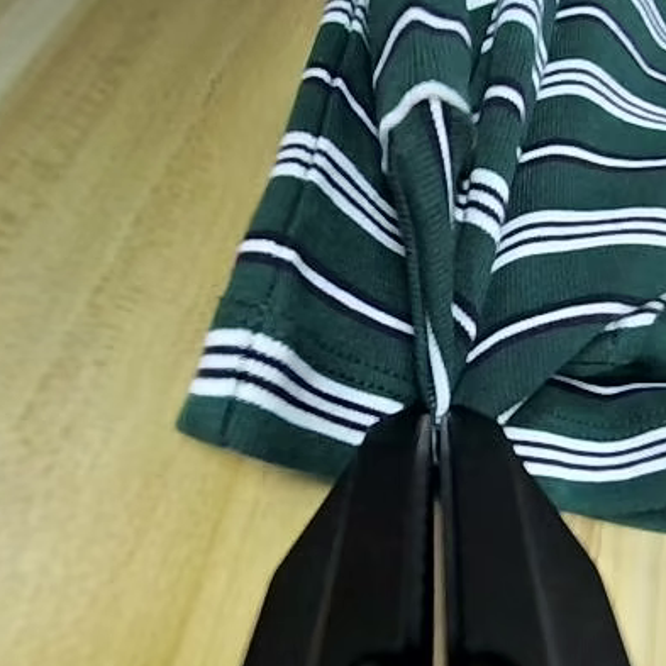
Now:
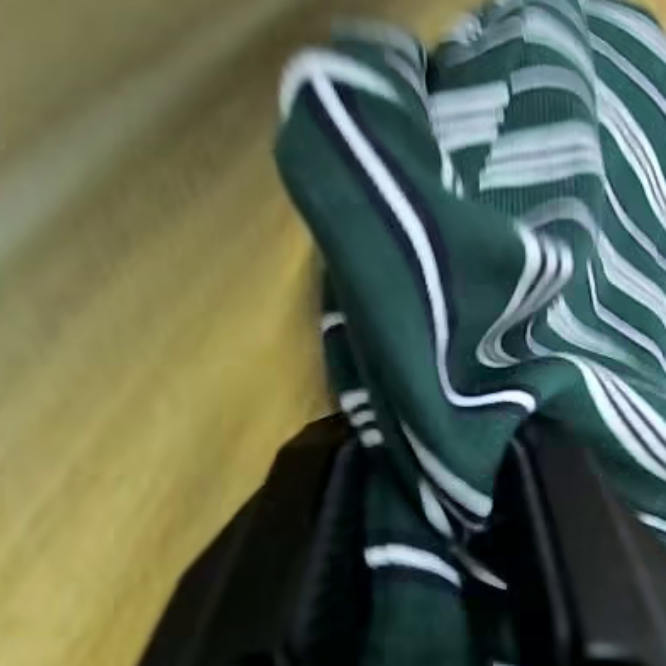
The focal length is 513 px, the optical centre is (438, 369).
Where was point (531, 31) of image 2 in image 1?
out of view
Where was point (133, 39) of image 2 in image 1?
out of view
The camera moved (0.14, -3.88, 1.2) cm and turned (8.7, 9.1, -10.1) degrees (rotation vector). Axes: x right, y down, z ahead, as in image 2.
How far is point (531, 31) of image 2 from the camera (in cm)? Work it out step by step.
Match in image 1: out of view, so can't triangulate
Depth by eye ≈ 11.5 cm
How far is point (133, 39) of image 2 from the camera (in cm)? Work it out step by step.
Match in image 1: out of view, so can't triangulate
Depth by eye ≈ 9.2 cm
